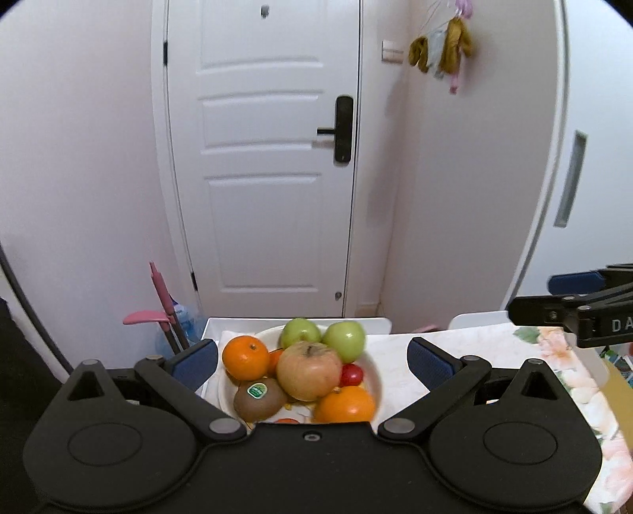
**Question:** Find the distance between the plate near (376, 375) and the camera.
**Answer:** 0.348 meters.

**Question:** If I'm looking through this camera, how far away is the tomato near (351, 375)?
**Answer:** 0.349 meters.

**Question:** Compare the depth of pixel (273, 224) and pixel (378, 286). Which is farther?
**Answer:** Pixel (378, 286).

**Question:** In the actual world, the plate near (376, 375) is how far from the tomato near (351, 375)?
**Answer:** 0.031 meters.

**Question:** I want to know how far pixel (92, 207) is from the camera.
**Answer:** 0.666 meters.

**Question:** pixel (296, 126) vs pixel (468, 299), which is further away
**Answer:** Pixel (296, 126).

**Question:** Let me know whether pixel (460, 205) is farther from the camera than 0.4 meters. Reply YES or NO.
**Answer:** YES.

